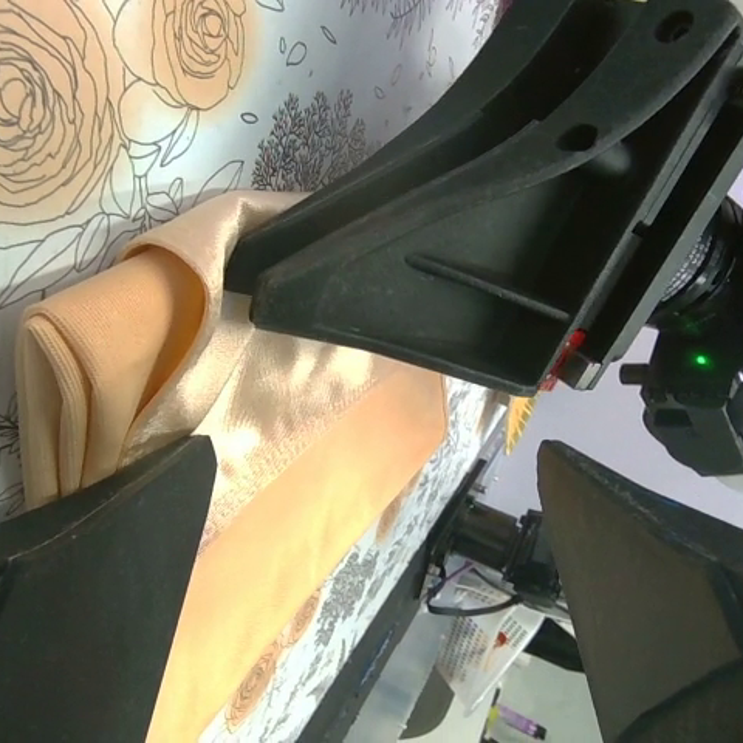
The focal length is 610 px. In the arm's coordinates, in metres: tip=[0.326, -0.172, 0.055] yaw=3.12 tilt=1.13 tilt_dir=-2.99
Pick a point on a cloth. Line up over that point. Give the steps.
Cloth: pixel (138, 356)
Where the gripper would land: (251, 406)
Offset right in the image ≈ -0.035 m
Offset up in the image ≈ 0.045 m
Image right, in the arm's axes = (cos(yaw), sin(yaw)) = (cos(3.12), sin(3.12)) = (-1.000, 0.022)
Image up, in the arm's axes = (-sin(yaw), cos(yaw)) = (-0.022, -1.000)
Move = offset right × image right + offset up × image up = -0.035 × (-1.000, 0.022) + 0.045 × (-0.022, -1.000) = (0.034, -0.046) m
Goal = tip + move = (0.326, -0.172) + (0.034, -0.046) = (0.360, -0.218) m
Distance to move = √(0.034² + (-0.046)²) = 0.057 m
Lined up before the move (within 0.02 m)? 0.057 ≥ 0.02, so no
